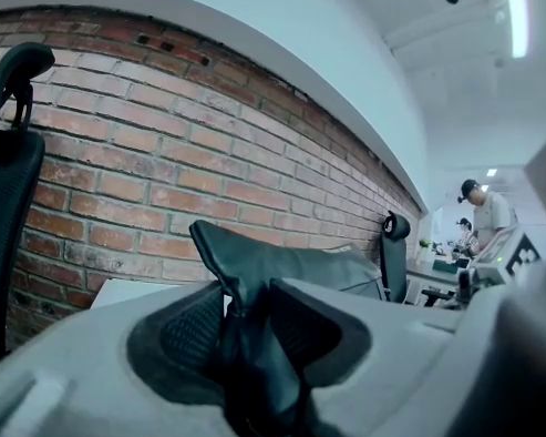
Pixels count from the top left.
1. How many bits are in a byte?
Eight bits
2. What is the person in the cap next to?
The person is next to a table or desk with equipment on it.
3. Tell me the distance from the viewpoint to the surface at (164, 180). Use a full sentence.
As far as I can tell, the surface at (164, 180) is 0.331 m from the camera.
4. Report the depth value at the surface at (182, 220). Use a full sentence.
In this image, the depth of the surface at (182, 220) is roughly 0.367 m.
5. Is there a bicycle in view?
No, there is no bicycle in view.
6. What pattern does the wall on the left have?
Rows of bricks with pale mortar lines
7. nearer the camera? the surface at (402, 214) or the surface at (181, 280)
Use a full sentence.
In the depth comparison of the surface at (402, 214) and the surface at (181, 280), the closer one is the surface at (181, 280).
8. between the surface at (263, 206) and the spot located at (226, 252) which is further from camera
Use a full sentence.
For the surface at (263, 206) versus the spot located at (226, 252), the deeper object is the surface at (263, 206).
